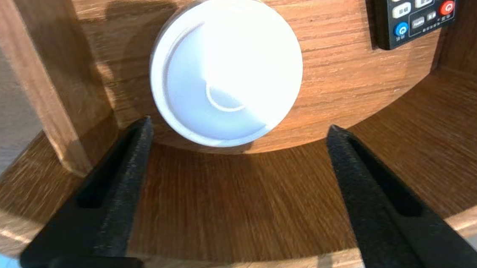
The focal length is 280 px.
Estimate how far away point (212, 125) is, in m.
0.150
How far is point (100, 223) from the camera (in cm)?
7.1
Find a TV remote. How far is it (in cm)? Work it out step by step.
Pixel: (412, 12)
Edges: (374, 16), (455, 16)
Apparent size = 455 - 374 = 81 px
Actual size ≈ 5.3 cm
Distance = focal length · actual size / apparent size = 280 · 5.3 / 81 = 18.3 cm
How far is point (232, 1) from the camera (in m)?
0.124
